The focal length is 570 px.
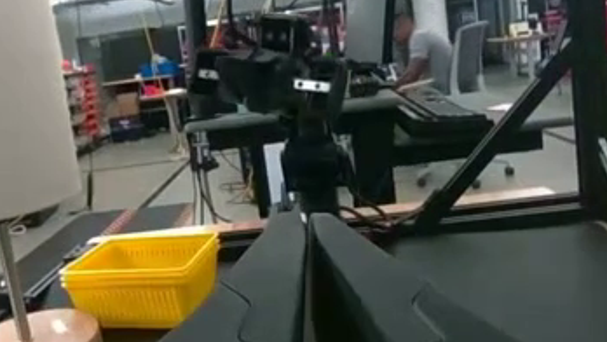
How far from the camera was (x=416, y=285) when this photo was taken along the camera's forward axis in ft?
0.251

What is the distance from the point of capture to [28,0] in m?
0.479

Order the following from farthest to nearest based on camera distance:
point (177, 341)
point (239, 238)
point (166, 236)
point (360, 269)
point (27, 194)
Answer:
point (239, 238)
point (166, 236)
point (27, 194)
point (360, 269)
point (177, 341)

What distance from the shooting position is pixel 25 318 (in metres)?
0.575

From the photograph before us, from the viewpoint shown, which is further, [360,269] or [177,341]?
[360,269]

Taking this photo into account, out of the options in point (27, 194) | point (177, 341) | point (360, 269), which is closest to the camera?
point (177, 341)

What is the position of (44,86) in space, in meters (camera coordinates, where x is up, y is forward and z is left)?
(0.079, 0.504, 0.242)

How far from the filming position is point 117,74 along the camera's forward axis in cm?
544.0

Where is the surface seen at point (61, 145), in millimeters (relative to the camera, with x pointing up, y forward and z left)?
(24, 529, 235)

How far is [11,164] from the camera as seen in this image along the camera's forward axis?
0.481 metres

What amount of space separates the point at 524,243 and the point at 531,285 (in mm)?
111

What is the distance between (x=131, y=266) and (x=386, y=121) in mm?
701

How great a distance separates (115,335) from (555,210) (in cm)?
58.6

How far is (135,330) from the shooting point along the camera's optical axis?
648 mm

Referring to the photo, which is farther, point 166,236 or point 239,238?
point 239,238

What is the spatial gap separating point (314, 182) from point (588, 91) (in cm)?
37.0

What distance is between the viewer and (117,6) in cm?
525.0

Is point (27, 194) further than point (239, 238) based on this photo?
No

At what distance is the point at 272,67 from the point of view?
0.561 meters

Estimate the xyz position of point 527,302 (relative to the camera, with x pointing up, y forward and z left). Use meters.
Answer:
(-0.129, 0.584, -0.219)

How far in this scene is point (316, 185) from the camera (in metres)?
0.774

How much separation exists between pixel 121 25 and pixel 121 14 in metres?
0.102

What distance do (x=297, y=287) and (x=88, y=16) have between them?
5.791 meters
